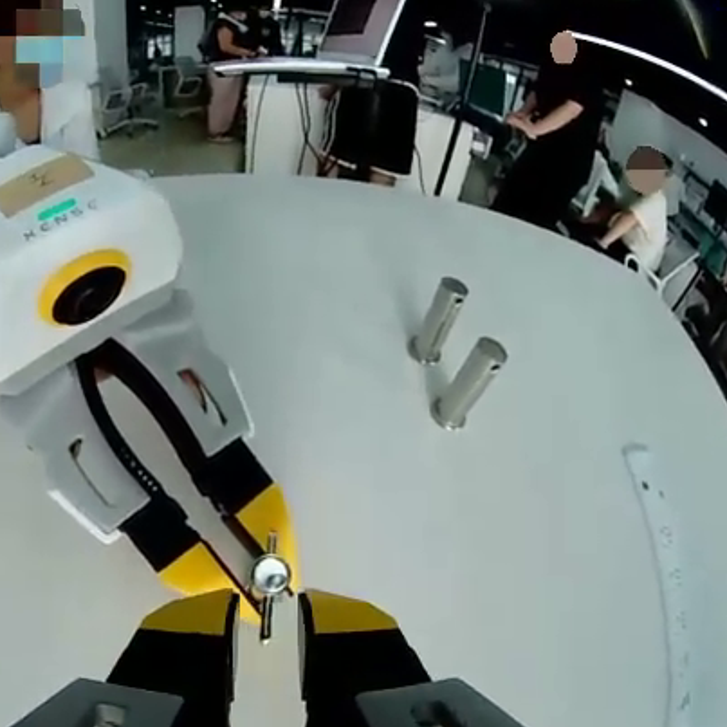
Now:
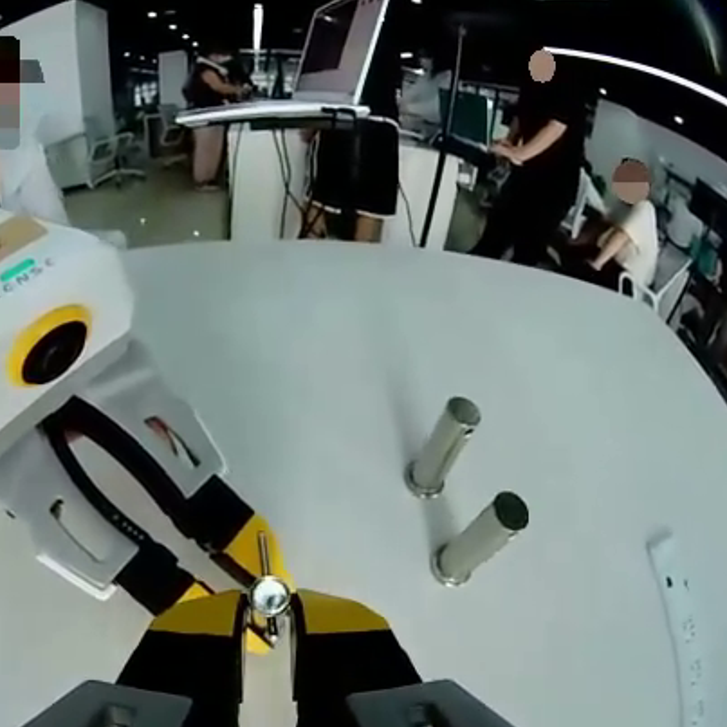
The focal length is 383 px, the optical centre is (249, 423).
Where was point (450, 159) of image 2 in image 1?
[465, 127]
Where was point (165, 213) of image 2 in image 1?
[177, 162]
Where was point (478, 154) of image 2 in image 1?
[494, 125]
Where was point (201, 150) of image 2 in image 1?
[217, 103]
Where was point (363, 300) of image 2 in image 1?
[374, 226]
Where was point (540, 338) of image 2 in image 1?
[530, 275]
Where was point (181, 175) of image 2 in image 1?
[195, 126]
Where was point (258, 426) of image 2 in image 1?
[288, 302]
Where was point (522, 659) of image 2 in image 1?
[514, 504]
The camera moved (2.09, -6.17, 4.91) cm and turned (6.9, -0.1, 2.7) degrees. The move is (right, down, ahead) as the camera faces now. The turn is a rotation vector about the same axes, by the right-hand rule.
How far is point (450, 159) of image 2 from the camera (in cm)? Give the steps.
In image 1: (465, 127)
Lens distortion: too large to triangulate
Depth ≈ 133.1 cm
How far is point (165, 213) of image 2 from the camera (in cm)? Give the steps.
In image 1: (177, 162)
Lens distortion: too large to triangulate
Depth ≈ 265.6 cm
